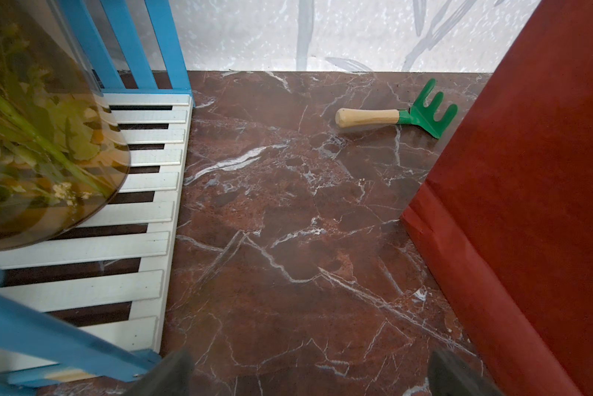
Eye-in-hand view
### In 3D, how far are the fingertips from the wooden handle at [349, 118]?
Around 28.0 centimetres to the wooden handle at [349, 118].

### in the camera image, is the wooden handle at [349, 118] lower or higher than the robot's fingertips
The wooden handle at [349, 118] is higher in the camera image.

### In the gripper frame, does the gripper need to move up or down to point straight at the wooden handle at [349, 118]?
Shift up.

